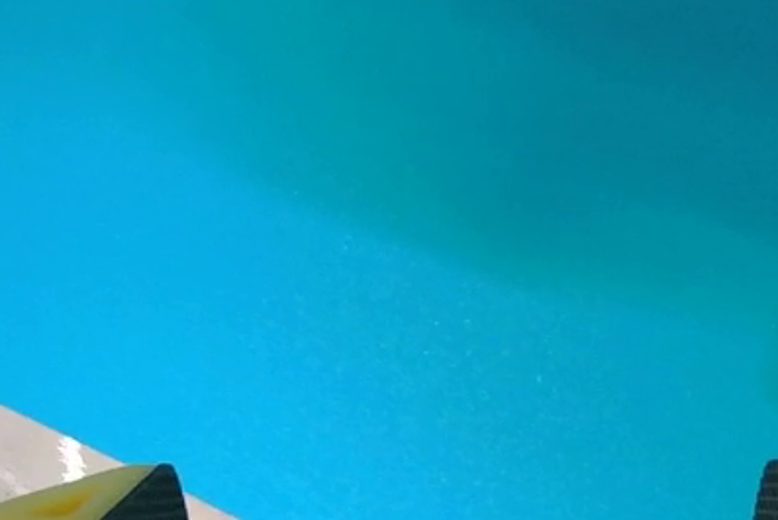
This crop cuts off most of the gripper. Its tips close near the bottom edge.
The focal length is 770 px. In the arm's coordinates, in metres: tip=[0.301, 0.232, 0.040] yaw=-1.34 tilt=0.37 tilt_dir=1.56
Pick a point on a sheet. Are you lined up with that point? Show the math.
Sheet: pixel (467, 132)
Where the gripper would land: (533, 377)
Error right in the picture ≈ -0.010 m
Error up in the picture ≈ 0.038 m
Picture right, in the arm's axes = (cos(yaw), sin(yaw)) = (cos(-1.34), sin(-1.34)) = (0.229, -0.973)
Picture up, in the arm's axes = (-sin(yaw), cos(yaw)) = (0.973, 0.229)
Move = error right × picture right + error up × picture up = -0.010 × (0.229, -0.973) + 0.038 × (0.973, 0.229) = (0.035, 0.018) m
Target = tip + move = (0.301, 0.232) + (0.035, 0.018) = (0.336, 0.250) m
Distance to move = √(0.035² + 0.018²) = 0.039 m
Lined up (within 0.02 m)? 0.039 ≥ 0.02, so no
